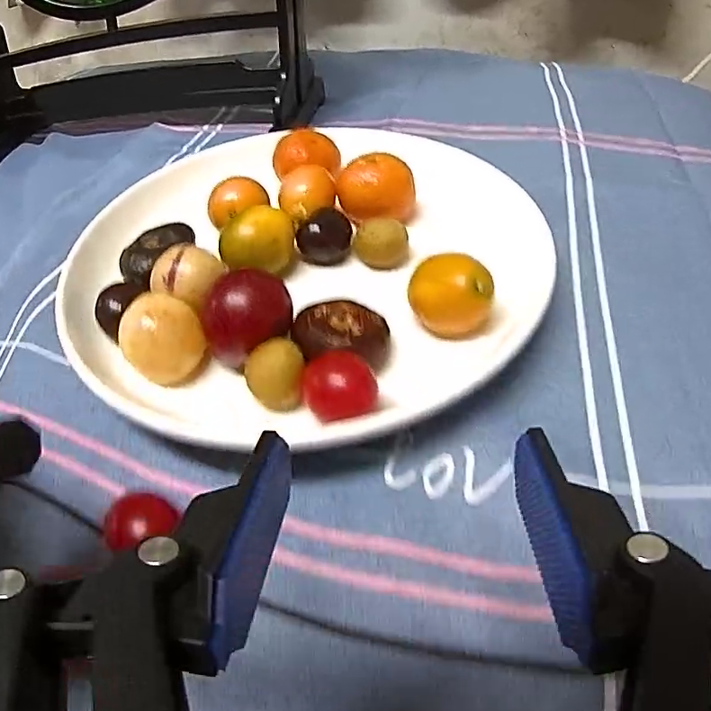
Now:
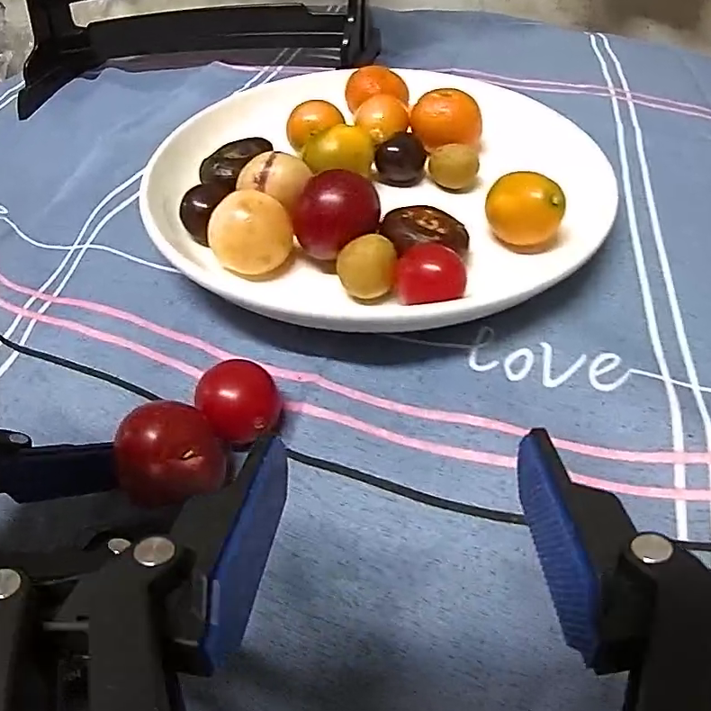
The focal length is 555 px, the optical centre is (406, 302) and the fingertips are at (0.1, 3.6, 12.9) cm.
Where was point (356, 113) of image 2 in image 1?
[282, 185]
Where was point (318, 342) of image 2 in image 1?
[231, 456]
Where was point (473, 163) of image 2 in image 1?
[400, 239]
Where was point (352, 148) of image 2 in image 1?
[269, 234]
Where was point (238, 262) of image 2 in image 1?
[148, 371]
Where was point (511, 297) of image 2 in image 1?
[427, 410]
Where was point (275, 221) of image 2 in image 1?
[182, 328]
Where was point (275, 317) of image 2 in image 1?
[181, 440]
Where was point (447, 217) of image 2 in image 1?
[365, 311]
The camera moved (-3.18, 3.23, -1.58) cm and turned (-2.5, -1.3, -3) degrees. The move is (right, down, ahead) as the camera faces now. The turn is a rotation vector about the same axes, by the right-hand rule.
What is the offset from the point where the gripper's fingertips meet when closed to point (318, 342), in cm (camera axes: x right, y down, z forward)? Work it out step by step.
Match in image 1: (231, 456)
Lens distortion: too large to triangulate
Depth by eye ≈ 22.9 cm
Right of the camera = (x - centre x) · depth / focal length = (318 - 406) · 22.9 / 555 = -3.6 cm
Down from the camera = (y - centre y) · depth / focal length = (342 - 302) · 22.9 / 555 = 1.7 cm
Offset = (right, down, depth) - fingertips = (-3.6, 1.7, 22.9) - (0.1, 3.6, 12.9) = (-3.7, -1.9, 10.0) cm
Between the fingers? no
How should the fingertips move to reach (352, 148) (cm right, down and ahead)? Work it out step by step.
Match in image 1: (269, 234)
Lens distortion: small
Corrected for the turn = (269, 234) rotated by (2.5, 1.3, 3) degrees = (286, 203)
Parallax in x = 286 - 352 = -66 px
Pixels from centre = 286 - 406 = -120 px
Depth = (focal length · move right - pixels from centre · move ahead) / parallax = (555 · (-3.18) - (-120) · (-1.58)) / (-66) = (-1764.9 - 189.6) / (-66) = -1954.5 / (-66) = 29.6 cm
Right of the camera ≈ -3.0 cm
Down from the camera ≈ -8.4 cm
Offset = (right, down, depth) - fingertips = (-3.0, -8.4, 29.6) - (0.1, 3.6, 12.9) = (-3.1, -12.0, 16.7) cm
Between the fingers? no
